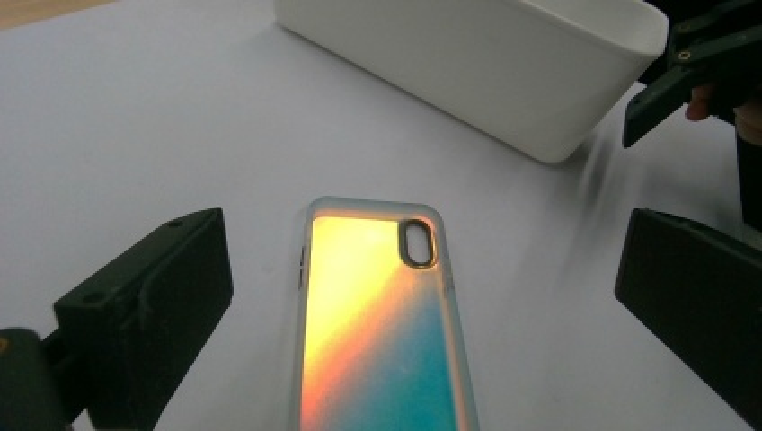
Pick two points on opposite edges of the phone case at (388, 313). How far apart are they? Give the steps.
Real size ≈ 7.7 cm
Endpoints: (299, 313), (457, 313)
Apparent size = 457 - 299 = 158 px
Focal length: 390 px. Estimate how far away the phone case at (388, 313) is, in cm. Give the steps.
Depth = focal length * real size / apparent size = 390 * 7.7 / 158 = 19.0 cm
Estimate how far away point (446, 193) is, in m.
0.245
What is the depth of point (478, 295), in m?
0.203
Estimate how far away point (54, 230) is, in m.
0.177
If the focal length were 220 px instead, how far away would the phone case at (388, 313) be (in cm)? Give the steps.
Depth = focal length * real size / apparent size = 220 * 7.7 / 158 = 10.7 cm
